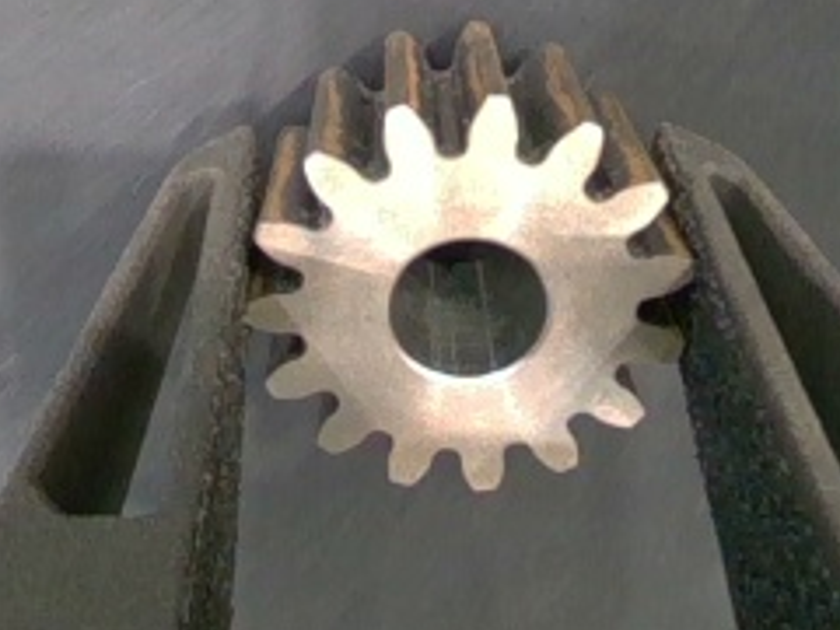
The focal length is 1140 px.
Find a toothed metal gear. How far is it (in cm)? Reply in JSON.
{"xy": [463, 166], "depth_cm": 10.3}
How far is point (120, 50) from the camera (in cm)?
13.0
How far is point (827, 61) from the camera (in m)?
0.127
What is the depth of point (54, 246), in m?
0.141
